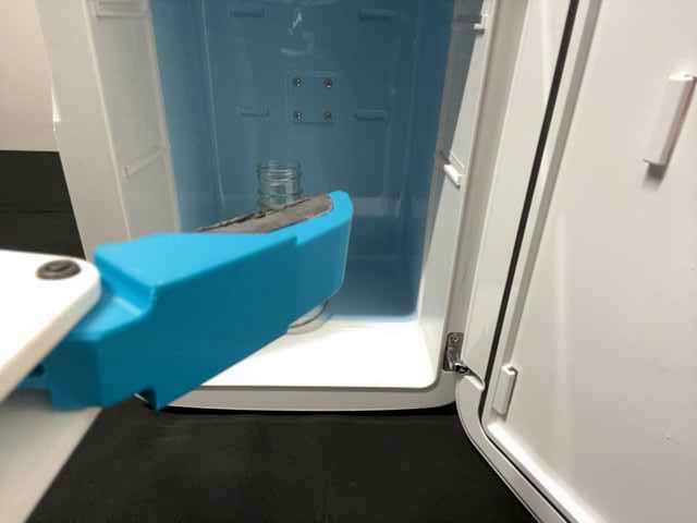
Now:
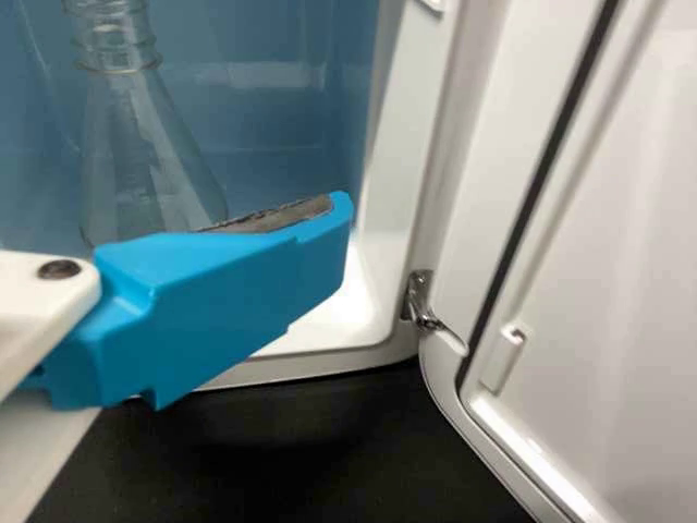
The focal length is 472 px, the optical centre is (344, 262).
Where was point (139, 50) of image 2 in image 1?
[293, 197]
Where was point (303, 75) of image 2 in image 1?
[384, 206]
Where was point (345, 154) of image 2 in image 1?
[411, 260]
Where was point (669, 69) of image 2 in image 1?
[560, 216]
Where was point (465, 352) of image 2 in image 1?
[483, 387]
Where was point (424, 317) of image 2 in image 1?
[456, 364]
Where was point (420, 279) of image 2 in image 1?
[455, 340]
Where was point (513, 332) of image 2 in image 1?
[509, 369]
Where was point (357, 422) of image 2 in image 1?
[410, 444]
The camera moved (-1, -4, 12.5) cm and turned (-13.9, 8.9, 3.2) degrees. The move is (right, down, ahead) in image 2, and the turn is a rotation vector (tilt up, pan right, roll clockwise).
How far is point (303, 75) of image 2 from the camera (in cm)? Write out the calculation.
Same point in image 1: (384, 206)
Lens distortion: small
Corrected for the turn = (384, 206) rotated by (13.9, -8.9, -3.2) degrees = (304, 84)
Shift in y = 84 - 75 = 9 px, too small to triangulate
Depth ~ 36.5 cm
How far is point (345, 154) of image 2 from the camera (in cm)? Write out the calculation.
Same point in image 1: (411, 260)
Lens distortion: small
Corrected for the turn = (411, 260) rotated by (13.9, -8.9, -3.2) degrees = (334, 142)
Shift in y = 142 - 154 = -12 px
Pixels from centre = 142 - 262 = -120 px
Depth = (focal length * move down - pixels from centre * move ahead) / shift = (472 * (-4) - (-120) * 12.5) / (-12) = (-1888 - (-1500)) / (-12) = -388 / (-12) = 32.3 cm
